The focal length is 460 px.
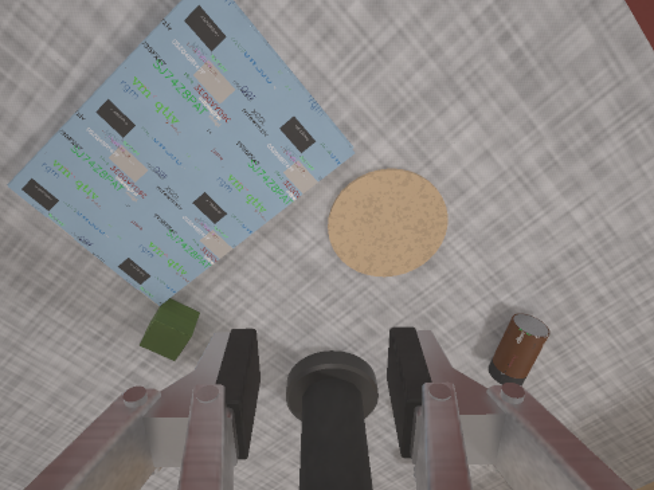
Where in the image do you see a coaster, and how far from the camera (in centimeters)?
(387,222), 37.0 centimeters

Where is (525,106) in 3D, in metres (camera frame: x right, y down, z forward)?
(0.142, -0.099, 0.331)

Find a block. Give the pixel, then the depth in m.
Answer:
(169, 329), 0.381 m

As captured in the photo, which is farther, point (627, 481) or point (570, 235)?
point (627, 481)

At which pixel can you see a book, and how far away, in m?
(184,148), 0.326 m

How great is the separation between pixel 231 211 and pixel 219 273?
69 millimetres

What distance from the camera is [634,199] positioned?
0.369 metres

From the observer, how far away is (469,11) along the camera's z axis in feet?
0.982

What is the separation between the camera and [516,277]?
1.325 ft

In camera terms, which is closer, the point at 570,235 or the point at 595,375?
the point at 570,235

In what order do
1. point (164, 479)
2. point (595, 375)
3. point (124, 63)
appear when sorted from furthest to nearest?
point (164, 479)
point (595, 375)
point (124, 63)

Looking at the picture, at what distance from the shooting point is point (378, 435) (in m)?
0.503

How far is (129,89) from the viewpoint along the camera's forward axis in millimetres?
305

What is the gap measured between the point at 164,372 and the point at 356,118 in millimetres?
305

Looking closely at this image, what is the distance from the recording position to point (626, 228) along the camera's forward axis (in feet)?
1.255

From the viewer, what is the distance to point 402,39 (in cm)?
30.7

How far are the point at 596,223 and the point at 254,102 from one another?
0.289 m

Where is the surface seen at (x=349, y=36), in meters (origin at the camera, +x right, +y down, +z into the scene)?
(0.015, -0.138, 0.305)

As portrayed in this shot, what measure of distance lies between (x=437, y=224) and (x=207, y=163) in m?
0.185

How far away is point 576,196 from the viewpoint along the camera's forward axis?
36.7cm

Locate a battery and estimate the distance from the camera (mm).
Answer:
(519, 349), 405 mm
